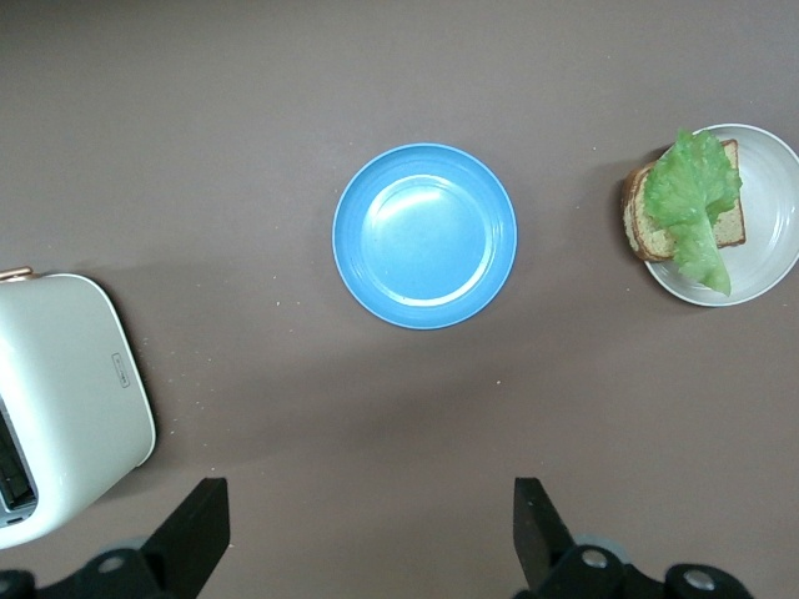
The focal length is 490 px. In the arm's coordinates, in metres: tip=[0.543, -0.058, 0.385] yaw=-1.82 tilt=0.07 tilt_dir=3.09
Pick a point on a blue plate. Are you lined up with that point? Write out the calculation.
Blue plate: at (426, 221)
Where the gripper would land: (389, 308)
Error right in the image ≈ 0.042 m
Error up in the image ≈ 0.094 m
Image right, in the arm's axes = (cos(yaw), sin(yaw)) = (cos(-1.82), sin(-1.82)) = (-0.247, -0.969)
Image up, in the arm's axes = (-sin(yaw), cos(yaw)) = (0.969, -0.247)
Move = error right × image right + error up × image up = 0.042 × (-0.247, -0.969) + 0.094 × (0.969, -0.247) = (0.081, -0.064) m
New position = tip + move = (0.543, -0.058) + (0.081, -0.064) = (0.624, -0.122) m
Distance to move = √(0.081² + (-0.064)²) = 0.103 m
Lined up (within 0.02 m)? 0.103 ≥ 0.02, so no
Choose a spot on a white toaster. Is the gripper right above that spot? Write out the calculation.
White toaster: at (76, 423)
Where the gripper would land: (389, 308)
Error right in the image ≈ -0.278 m
Error up in the image ≈ -0.080 m
Image right, in the arm's axes = (cos(yaw), sin(yaw)) = (cos(-1.82), sin(-1.82)) = (-0.247, -0.969)
Image up, in the arm's axes = (-sin(yaw), cos(yaw)) = (0.969, -0.247)
Move = error right × image right + error up × image up = -0.278 × (-0.247, -0.969) + (-0.080) × (0.969, -0.247) = (-0.009, 0.289) m
New position = tip + move = (0.543, -0.058) + (-0.009, 0.289) = (0.534, 0.231) m
Distance to move = √((-0.009)² + 0.289²) = 0.289 m
Lined up (within 0.02 m)? 0.289 ≥ 0.02, so no
